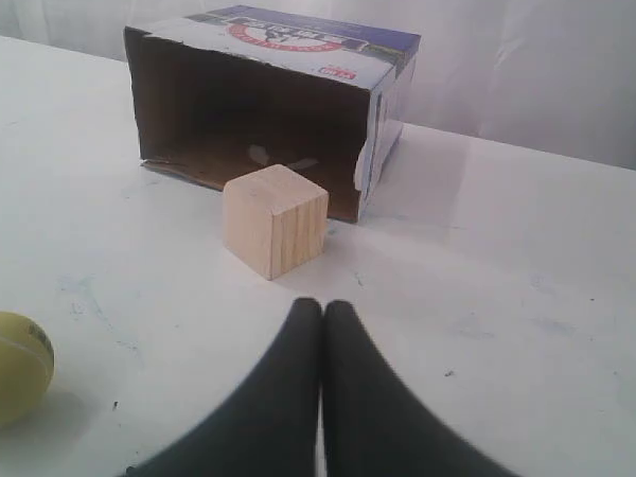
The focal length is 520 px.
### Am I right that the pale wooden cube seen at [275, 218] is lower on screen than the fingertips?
No.

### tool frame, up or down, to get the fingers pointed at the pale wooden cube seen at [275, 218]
Move the gripper down.

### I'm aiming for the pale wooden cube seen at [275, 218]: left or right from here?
Pretty sure it's left.

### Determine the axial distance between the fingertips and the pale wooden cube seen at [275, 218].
Around 250 millimeters to go.

